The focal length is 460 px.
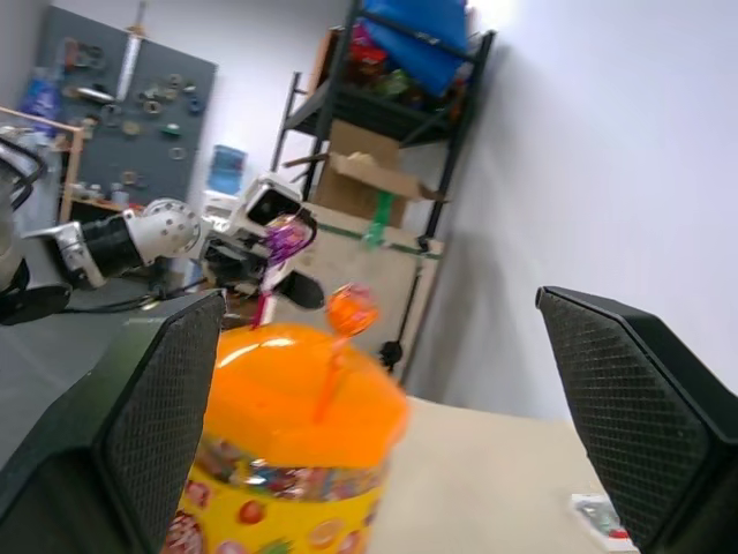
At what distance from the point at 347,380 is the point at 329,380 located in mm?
20

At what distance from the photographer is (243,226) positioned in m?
0.44

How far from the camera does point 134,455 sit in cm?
6.1

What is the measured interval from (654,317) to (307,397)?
0.606 ft

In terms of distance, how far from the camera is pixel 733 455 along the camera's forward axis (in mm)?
56

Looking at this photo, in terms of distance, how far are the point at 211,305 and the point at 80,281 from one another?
384mm

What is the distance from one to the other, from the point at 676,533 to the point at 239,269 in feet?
1.35

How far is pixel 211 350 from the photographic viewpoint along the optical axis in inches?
3.66

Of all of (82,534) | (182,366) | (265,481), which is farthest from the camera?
(265,481)

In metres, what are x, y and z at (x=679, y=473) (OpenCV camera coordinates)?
(0.043, 0.027, 0.062)

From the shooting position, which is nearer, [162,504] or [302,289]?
[162,504]

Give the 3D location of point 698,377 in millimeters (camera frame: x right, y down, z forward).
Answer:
(48, 15, 64)

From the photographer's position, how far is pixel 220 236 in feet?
1.46

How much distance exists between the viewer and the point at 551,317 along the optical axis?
0.323 ft

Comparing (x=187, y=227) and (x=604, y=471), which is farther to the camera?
(x=187, y=227)

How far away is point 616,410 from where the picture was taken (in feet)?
0.24

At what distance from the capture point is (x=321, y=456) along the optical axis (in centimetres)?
22.8

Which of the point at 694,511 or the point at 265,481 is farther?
the point at 265,481

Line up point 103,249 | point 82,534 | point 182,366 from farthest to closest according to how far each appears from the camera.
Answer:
point 103,249
point 182,366
point 82,534

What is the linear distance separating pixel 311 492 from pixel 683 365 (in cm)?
20.4

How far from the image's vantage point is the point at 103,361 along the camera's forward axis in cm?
6.7

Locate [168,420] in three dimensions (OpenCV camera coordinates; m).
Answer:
(-0.030, 0.023, 0.071)
